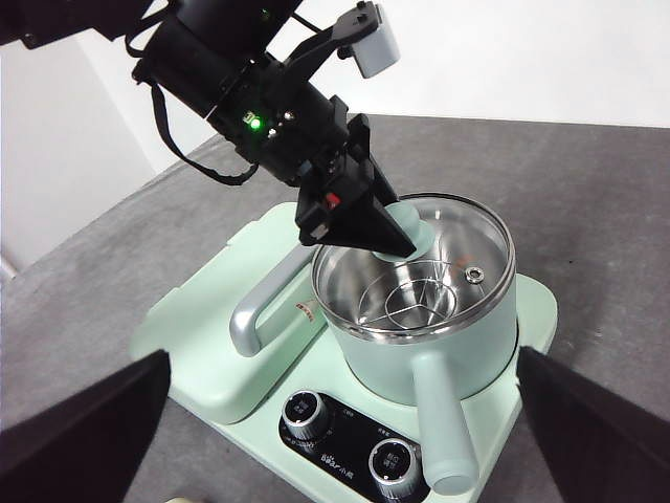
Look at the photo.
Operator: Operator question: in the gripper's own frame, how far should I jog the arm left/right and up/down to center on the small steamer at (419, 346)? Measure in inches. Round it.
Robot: Aligning the claw with the small steamer at (419, 346) in the tool frame takes 2 inches to the right and 4 inches down.
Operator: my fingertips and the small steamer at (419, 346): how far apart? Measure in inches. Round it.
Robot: The straight-line distance between the gripper tips and the small steamer at (419, 346) is 8 inches.
